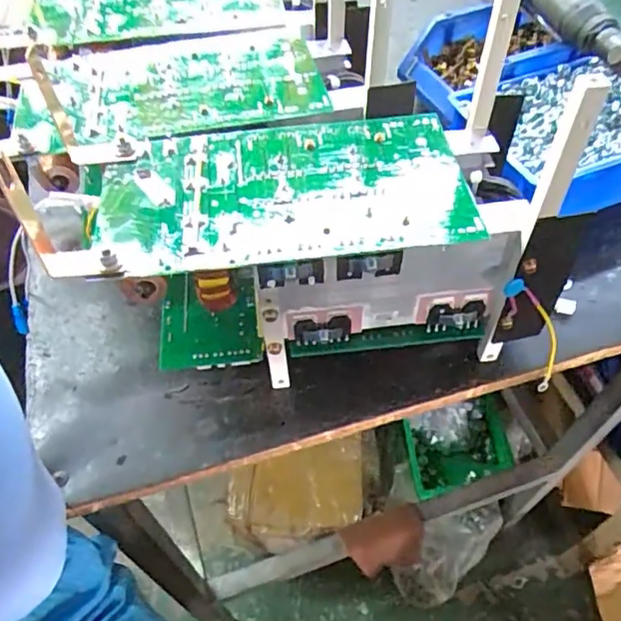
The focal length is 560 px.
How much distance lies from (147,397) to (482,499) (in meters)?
0.594

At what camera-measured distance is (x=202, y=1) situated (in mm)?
502

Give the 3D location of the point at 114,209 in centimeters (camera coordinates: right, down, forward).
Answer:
(-11.7, -6.0, 33.2)

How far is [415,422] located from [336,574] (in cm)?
31.6

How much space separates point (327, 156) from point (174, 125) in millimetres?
115

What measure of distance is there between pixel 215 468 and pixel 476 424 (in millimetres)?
807

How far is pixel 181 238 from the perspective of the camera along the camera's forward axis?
319 mm

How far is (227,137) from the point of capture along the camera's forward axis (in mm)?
374

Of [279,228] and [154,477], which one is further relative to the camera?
[154,477]

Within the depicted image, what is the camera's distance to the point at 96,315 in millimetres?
456

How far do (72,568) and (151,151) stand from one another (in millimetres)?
269

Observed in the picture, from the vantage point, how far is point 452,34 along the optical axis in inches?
24.99

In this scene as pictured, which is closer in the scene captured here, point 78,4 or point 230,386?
point 230,386

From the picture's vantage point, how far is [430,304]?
37.5 cm

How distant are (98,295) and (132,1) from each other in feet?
0.882

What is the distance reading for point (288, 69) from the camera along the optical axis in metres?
0.432

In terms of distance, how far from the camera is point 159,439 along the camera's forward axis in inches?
15.26

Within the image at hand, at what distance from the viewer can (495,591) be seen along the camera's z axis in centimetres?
101.7

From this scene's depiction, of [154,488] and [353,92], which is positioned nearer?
[154,488]

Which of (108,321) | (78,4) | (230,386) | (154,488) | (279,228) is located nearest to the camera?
(279,228)

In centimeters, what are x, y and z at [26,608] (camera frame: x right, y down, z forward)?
(-16.1, 16.9, 31.7)

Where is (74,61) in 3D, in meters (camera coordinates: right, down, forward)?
(-0.185, -0.195, 0.436)

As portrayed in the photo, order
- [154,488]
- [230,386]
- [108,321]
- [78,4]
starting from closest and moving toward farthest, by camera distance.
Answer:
[154,488] < [230,386] < [108,321] < [78,4]
